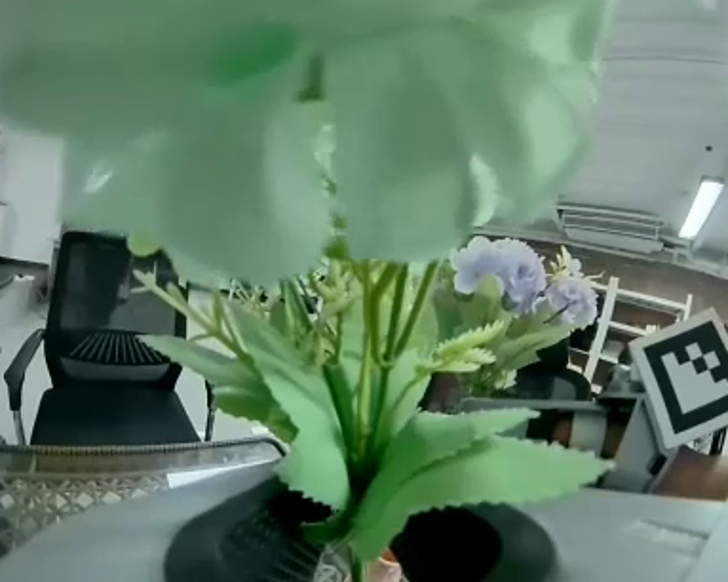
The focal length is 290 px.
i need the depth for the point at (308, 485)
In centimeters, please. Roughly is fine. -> Its depth is about 8 cm.
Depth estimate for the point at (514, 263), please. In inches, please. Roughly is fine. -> The depth is 8 in.
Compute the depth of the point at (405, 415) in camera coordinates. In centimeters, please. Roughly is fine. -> Close to 9 cm.
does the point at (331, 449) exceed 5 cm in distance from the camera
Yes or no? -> Yes
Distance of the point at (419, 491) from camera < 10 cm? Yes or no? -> Yes
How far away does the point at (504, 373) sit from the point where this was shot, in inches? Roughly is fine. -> 8 in.
